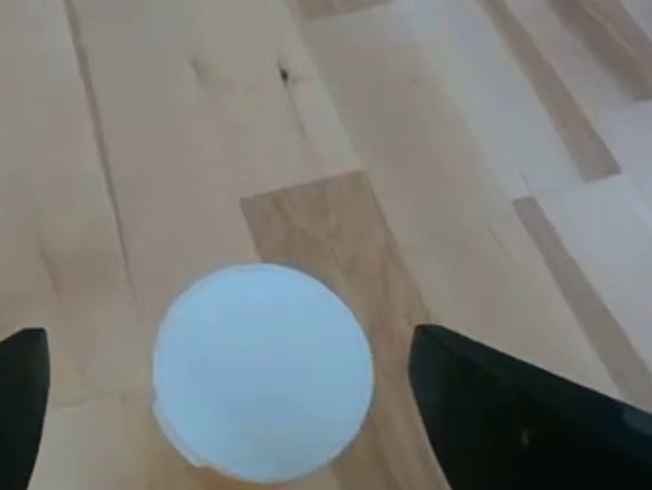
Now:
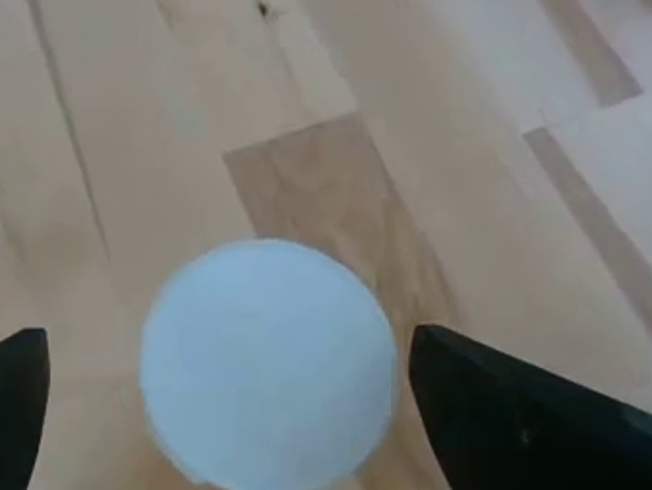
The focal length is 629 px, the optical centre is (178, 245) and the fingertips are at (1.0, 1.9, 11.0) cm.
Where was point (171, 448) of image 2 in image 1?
[181, 431]
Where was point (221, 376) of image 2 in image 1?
[225, 375]
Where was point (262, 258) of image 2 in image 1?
[262, 279]
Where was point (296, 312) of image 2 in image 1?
[291, 325]
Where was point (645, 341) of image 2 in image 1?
[610, 387]
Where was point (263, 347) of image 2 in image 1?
[261, 352]
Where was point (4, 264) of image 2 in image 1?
[37, 279]
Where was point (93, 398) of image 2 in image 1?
[113, 405]
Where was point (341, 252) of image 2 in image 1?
[337, 287]
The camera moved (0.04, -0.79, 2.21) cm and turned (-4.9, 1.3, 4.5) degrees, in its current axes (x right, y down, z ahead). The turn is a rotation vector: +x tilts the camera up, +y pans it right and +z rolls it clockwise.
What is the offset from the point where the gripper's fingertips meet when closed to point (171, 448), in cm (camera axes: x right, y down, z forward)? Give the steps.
Match in image 1: (181, 431)
Lens distortion: small
Without the rotation = (181, 431) rotated by (4.9, -1.3, -4.5) degrees = (179, 374)
Shift in y = 374 - 448 = -74 px
Pixels from centre = 374 - 245 = 129 px
Depth = (focal length × move down - pixels from centre × move ahead) / shift = (629 × (-0.79) - 129 × 2.21) / (-74) = (-496.91 - 285.09) / (-74) = -782 / (-74) = 10.6 cm
Right of the camera = (x - centre x) × depth / focal length = (171 - 178) × 10.6 / 629 = -0.1 cm
Down from the camera = (y - centre y) × depth / focal length = (448 - 245) × 10.6 / 629 = 3.4 cm
Offset = (right, down, depth) - fingertips = (-0.1, 3.4, 10.6) - (1.0, 1.9, 11.0) = (-1.1, 1.5, -0.4) cm
Between the fingers? maybe
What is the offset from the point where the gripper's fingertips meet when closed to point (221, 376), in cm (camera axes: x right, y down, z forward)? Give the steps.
Match in image 1: (225, 375)
Lens distortion: small
Without the rotation = (225, 375) rotated by (4.9, -1.3, -4.5) degrees = (218, 316)
Shift in y = 316 - 376 = -60 px
Pixels from centre = 316 - 245 = 71 px
Depth = (focal length × move down - pixels from centre × move ahead) / shift = (629 × (-0.79) - 71 × 2.21) / (-60) = (-496.91 - 156.91) / (-60) = -653.82 / (-60) = 10.9 cm
Right of the camera = (x - centre x) × depth / focal length = (221 - 178) × 10.9 / 629 = 0.7 cm
Down from the camera = (y - centre y) × depth / focal length = (376 - 245) × 10.9 / 629 = 2.3 cm
Offset = (right, down, depth) - fingertips = (0.7, 2.3, 10.9) - (1.0, 1.9, 11.0) = (-0.3, 0.4, -0.1) cm
Between the fingers? yes
